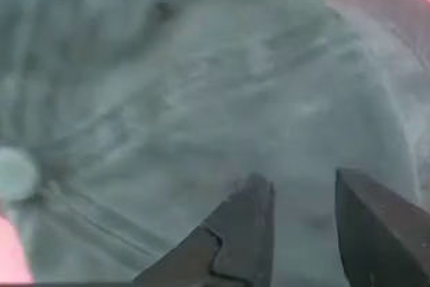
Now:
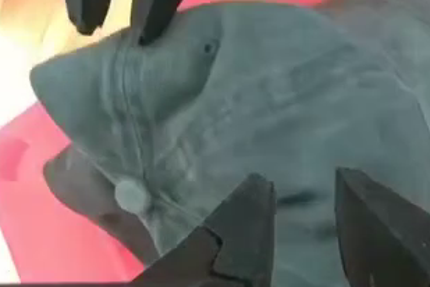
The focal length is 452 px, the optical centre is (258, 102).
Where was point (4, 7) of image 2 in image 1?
out of view
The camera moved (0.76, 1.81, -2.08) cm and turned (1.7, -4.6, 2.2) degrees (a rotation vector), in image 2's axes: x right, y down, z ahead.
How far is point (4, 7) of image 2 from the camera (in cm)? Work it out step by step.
Match in image 1: out of view, so can't triangulate
Depth ≈ 31.8 cm
